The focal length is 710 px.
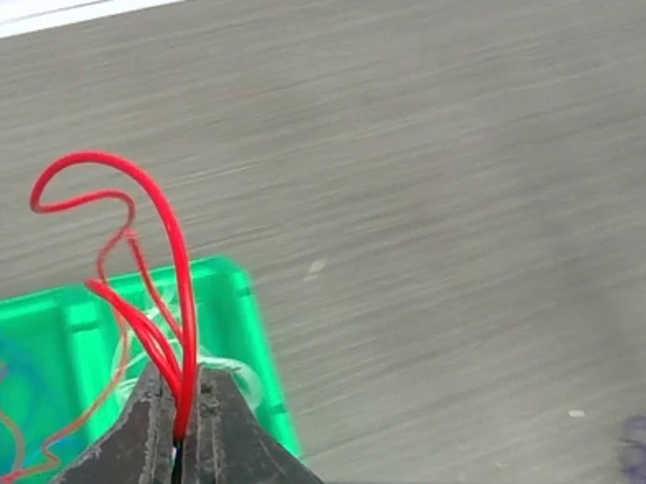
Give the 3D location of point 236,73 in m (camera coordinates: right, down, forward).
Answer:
(-0.088, -0.166, 0.708)

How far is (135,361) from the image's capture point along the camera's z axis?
0.492m

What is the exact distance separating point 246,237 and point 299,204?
6.0 cm

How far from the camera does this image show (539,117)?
75.0 centimetres

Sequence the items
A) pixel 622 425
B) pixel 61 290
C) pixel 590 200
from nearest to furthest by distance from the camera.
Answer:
pixel 61 290, pixel 622 425, pixel 590 200

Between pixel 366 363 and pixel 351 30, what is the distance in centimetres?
35.7

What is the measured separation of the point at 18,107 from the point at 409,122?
374 mm

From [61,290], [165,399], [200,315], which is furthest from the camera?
[200,315]

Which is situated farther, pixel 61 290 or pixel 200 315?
pixel 200 315

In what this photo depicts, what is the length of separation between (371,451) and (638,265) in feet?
1.009

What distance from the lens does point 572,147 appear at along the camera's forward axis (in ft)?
2.428

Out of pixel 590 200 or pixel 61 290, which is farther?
pixel 590 200

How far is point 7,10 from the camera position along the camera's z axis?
0.692 metres

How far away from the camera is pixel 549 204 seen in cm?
70.3

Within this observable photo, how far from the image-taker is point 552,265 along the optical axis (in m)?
0.673

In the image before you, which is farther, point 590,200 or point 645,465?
point 590,200

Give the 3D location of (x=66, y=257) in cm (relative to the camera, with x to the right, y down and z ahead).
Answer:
(-21.9, 1.3, 58.4)

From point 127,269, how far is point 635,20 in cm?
60.8

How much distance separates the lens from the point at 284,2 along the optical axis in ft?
2.504

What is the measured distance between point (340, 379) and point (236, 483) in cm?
51.2

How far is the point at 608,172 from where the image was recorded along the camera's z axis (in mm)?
734

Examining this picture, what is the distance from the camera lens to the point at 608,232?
70.1cm

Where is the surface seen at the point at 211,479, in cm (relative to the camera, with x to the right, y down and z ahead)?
(-1.3, 2.8, 8.1)
